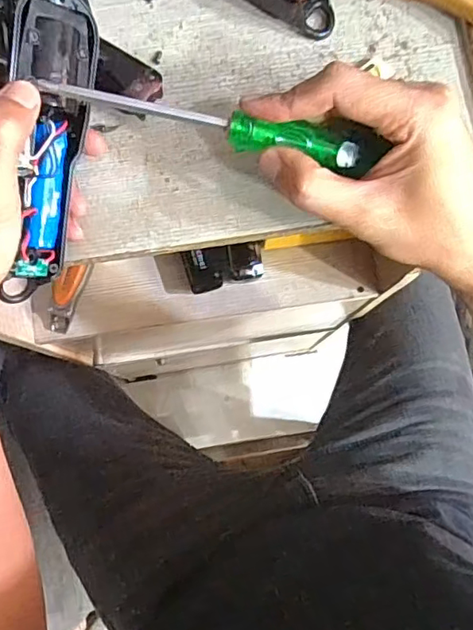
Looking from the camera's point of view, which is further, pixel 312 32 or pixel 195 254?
pixel 195 254

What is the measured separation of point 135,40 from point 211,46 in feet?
0.159

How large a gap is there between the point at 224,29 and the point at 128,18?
63 mm

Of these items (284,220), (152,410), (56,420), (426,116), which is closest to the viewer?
(426,116)

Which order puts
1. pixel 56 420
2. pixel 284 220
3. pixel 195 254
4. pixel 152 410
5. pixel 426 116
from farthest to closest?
pixel 152 410
pixel 56 420
pixel 195 254
pixel 284 220
pixel 426 116

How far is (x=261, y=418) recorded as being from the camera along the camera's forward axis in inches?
48.31

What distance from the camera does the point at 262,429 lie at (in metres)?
1.226

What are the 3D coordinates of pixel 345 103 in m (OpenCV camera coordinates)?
(0.050, -0.098, 0.259)

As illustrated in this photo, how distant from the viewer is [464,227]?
0.925 feet

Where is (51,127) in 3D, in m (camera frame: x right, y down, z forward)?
(-0.099, -0.100, 0.298)

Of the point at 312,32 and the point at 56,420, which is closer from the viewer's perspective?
the point at 312,32

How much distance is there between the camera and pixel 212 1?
359 millimetres

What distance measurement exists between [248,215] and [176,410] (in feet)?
3.081

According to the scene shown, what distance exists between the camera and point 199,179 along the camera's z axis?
341 mm

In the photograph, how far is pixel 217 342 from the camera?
0.880 m

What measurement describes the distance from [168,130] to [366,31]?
142 mm

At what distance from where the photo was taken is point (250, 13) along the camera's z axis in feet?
1.178

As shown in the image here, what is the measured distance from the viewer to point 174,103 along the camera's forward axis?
35.0 cm

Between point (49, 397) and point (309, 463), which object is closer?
point (309, 463)

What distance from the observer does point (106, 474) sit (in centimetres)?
63.3

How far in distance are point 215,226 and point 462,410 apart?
17.10 inches

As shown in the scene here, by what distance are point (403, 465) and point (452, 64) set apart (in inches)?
15.87

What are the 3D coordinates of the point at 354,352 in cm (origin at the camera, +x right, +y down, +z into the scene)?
(15.4, 4.9, 74.5)
